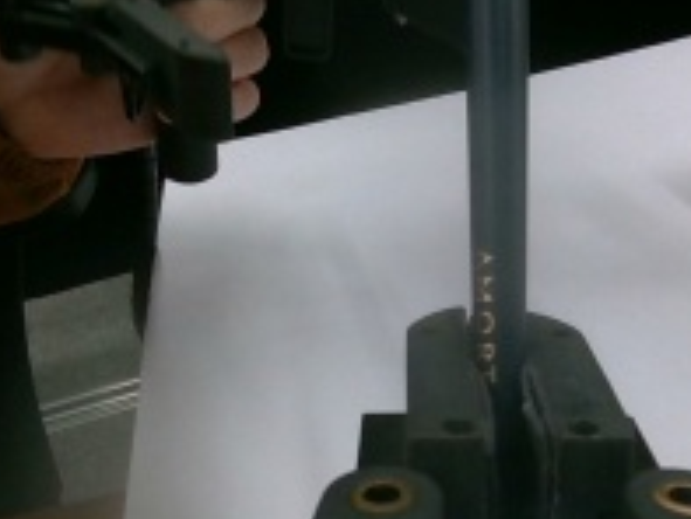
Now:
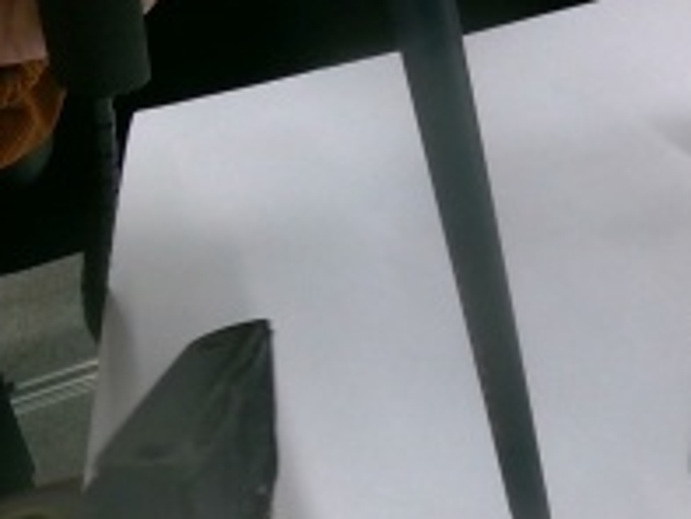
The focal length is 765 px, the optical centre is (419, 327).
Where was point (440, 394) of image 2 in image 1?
hidden
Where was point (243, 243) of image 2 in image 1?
[273, 278]
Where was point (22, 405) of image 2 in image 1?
[50, 424]
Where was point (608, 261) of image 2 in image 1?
[612, 304]
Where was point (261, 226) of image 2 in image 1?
[289, 262]
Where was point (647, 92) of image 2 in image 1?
[654, 146]
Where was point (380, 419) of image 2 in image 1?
hidden
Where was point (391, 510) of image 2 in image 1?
out of view
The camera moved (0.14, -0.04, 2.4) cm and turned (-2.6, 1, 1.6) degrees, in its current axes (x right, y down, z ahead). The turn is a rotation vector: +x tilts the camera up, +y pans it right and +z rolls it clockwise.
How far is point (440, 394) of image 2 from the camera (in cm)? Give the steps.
In image 1: hidden, so can't triangulate
Estimated depth ~ 26.1 cm
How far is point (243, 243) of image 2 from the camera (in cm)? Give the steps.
In image 1: (273, 278)
Lens distortion: small
Without the rotation = (273, 278) rotated by (2.6, -1, -1.6) degrees = (257, 247)
Disparity in x = 257 - 243 = 14 px
Pixels from centre = 257 - 419 = -162 px
Depth = (focal length * move right - pixels from centre * move ahead) / disparity = (765 * 0.14 - (-162) * 2.4) / 14 = (107.1 - (-388.8)) / 14 = 495.9 / 14 = 35.4 cm
